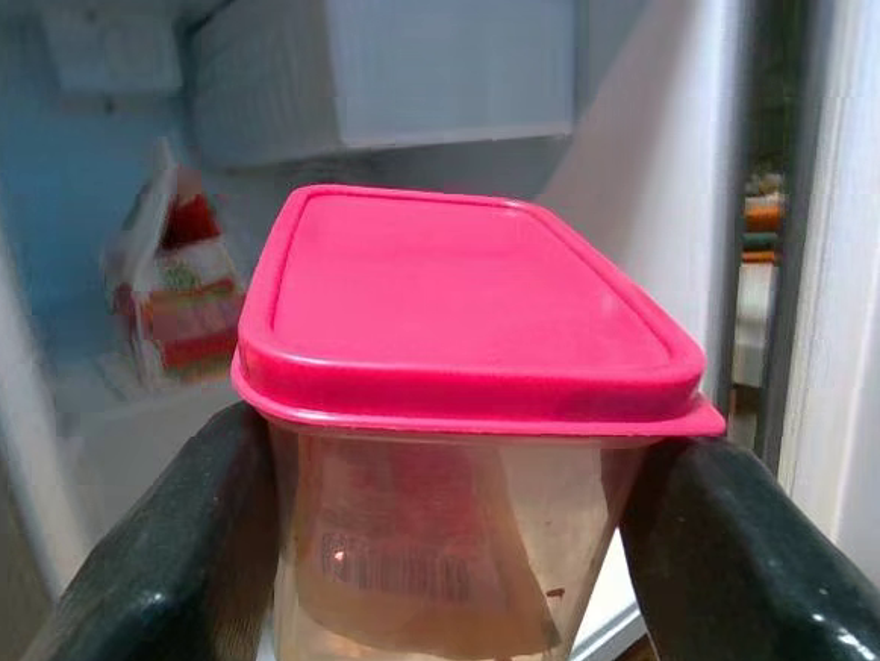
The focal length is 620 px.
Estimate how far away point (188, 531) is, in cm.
6.2
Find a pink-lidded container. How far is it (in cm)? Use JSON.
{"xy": [464, 382], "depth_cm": 7.2}
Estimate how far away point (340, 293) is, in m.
0.097
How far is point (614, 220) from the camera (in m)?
0.418
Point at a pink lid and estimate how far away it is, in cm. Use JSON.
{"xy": [411, 311], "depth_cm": 9.2}
